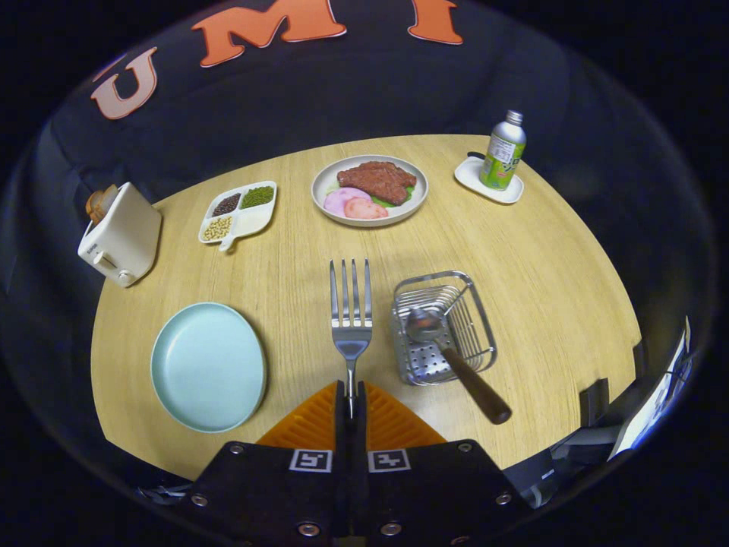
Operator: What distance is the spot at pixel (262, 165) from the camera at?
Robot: Looks like 57.0 cm.
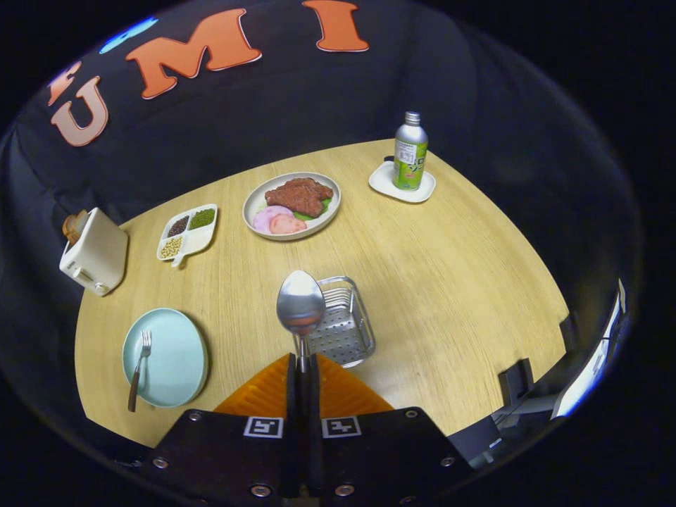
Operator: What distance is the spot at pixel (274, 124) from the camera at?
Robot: Looks like 55.7 cm.
